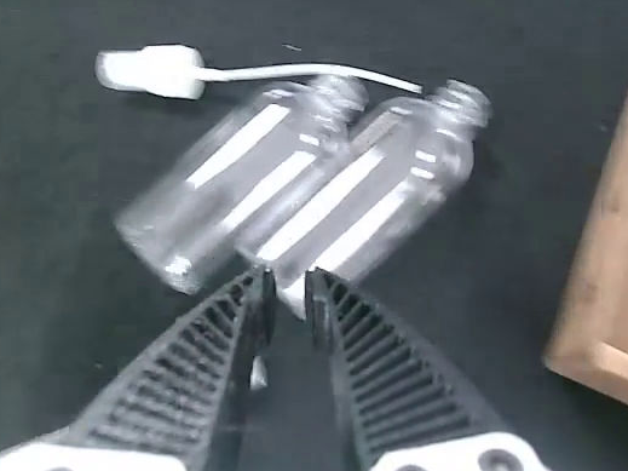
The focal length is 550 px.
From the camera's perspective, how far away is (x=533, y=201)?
23.1 centimetres

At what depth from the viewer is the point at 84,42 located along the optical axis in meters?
0.285

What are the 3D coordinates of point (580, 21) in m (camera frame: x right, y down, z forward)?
(0.123, -0.099, 0.250)

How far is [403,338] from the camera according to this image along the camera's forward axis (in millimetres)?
106

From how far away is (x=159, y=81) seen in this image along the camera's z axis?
257 millimetres

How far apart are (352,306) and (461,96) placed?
144 millimetres

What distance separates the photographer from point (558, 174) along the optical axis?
23.3cm

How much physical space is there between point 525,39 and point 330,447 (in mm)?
199

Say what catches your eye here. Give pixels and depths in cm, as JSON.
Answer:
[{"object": "bottles", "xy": [238, 177], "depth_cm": 20.4}]

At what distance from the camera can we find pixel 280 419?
22.1 centimetres

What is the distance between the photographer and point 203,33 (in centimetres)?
27.7

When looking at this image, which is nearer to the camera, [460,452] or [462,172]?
[460,452]

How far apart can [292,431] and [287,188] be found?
3.77 inches

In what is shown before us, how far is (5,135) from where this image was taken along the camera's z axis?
27.7 centimetres

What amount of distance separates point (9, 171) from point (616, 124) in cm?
28.2

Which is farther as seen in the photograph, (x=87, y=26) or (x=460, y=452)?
(x=87, y=26)

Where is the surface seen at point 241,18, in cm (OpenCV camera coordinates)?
(-3.7, -11.0, 27.6)
